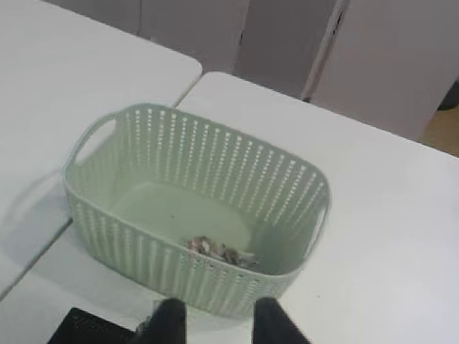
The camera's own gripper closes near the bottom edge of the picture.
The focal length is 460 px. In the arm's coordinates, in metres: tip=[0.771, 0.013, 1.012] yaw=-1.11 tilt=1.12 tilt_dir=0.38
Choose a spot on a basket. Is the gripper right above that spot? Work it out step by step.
Basket: at (193, 211)
Where the gripper would land: below the image
Error right in the image: about 0.020 m
Error up in the image: about 0.270 m
Image right, in the arm's axes = (cos(yaw), sin(yaw)) = (cos(-1.11), sin(-1.11)) = (0.445, -0.896)
Image up, in the arm's axes = (-sin(yaw), cos(yaw)) = (0.896, 0.445)
Move = error right * image right + error up * image up = 0.020 * (0.445, -0.896) + 0.270 * (0.896, 0.445) = (0.251, 0.102) m
Target = tip + move = (0.771, 0.013) + (0.251, 0.102) = (1.022, 0.115) m
Distance to move = sqrt(0.251^2 + 0.102^2) = 0.271 m
Lined up (within 0.02 m)? 0.271 >= 0.02, so no
